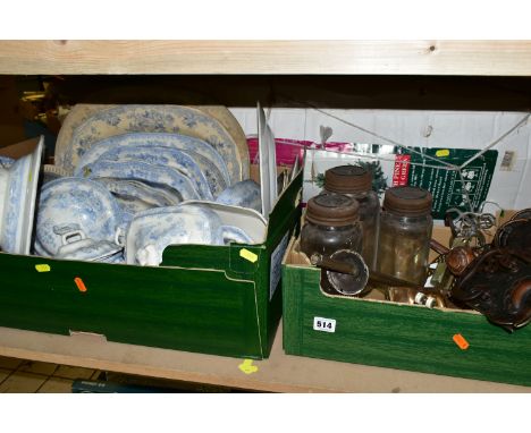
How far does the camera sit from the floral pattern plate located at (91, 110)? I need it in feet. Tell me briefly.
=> About 4.5 feet.
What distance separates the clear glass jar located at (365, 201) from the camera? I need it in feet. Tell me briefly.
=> Maybe 4.0 feet.
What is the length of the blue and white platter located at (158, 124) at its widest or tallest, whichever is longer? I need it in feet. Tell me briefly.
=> Approximately 1.1 feet.
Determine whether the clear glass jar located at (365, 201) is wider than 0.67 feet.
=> nope
